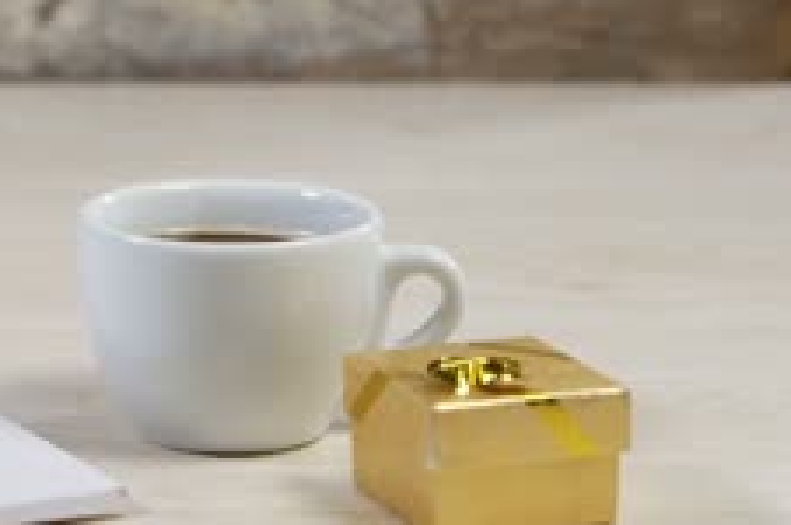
Query: Teleop here, how wide is the white mug so I can set the jaws?
Result: 7.5cm.
Query: Give me a length estimate for the gift box lid.
Result: 7.4cm.
Query: If you measured the gold ribbon bow with a tape, what would you get along its longest side?
Result: 2.5cm.
